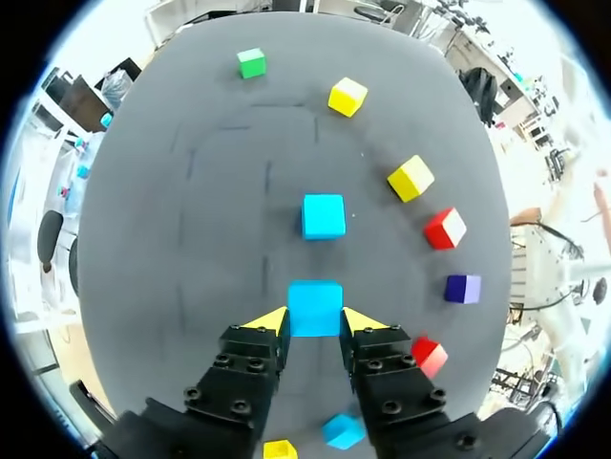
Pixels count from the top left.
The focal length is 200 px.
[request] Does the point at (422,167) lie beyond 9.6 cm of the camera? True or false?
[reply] true
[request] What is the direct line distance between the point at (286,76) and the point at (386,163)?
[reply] around 17.2 cm
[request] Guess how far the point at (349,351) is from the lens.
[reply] around 7.5 cm
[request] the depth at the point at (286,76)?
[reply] around 20.1 cm
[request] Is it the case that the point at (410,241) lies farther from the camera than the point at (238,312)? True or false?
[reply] true
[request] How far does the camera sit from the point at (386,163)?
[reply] around 19.7 cm
